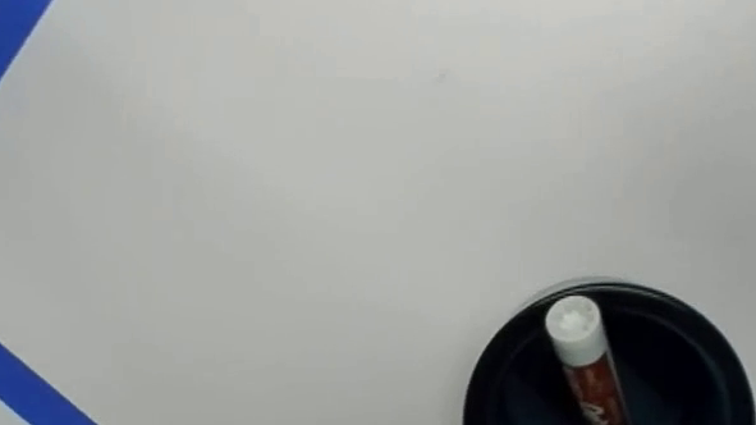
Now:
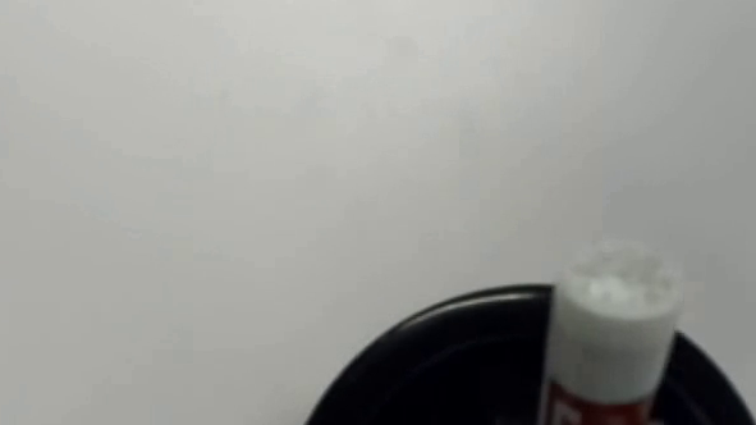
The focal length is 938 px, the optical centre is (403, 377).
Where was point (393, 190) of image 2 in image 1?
[523, 222]
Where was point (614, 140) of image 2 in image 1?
[670, 160]
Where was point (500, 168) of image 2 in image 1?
[592, 195]
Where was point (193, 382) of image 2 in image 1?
[417, 362]
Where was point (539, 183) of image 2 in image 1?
[620, 200]
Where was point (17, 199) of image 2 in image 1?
[298, 269]
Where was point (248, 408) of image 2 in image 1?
[453, 374]
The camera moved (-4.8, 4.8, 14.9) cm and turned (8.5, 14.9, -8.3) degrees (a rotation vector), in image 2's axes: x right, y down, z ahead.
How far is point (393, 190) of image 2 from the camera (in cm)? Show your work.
Match in image 1: (523, 222)
Lens distortion: small
With the camera's turn undone = (523, 222) rotated by (-8.5, -14.9, 8.3) degrees = (289, 364)
Shift in y = 364 - 190 = 174 px
Pixels from centre = 364 - 377 = -13 px
Depth = (focal length × move down - pixels from centre × move ahead) / shift = (938 × 4.8 - (-13) × 14.9) / 174 = (4502.4 - (-193.7)) / 174 = 4696.1 / 174 = 27.0 cm
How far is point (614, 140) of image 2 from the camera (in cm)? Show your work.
Match in image 1: (670, 160)
Lens distortion: small
With the camera's turn undone = (670, 160) rotated by (-8.5, -14.9, 8.3) degrees = (434, 330)
Shift in y = 330 - 140 = 190 px
Pixels from centre = 330 - 377 = -47 px
Depth = (focal length × move down - pixels from centre × move ahead) / shift = (938 × 4.8 - (-47) × 14.9) / 190 = (4502.4 - (-700.3)) / 190 = 5202.7 / 190 = 27.4 cm
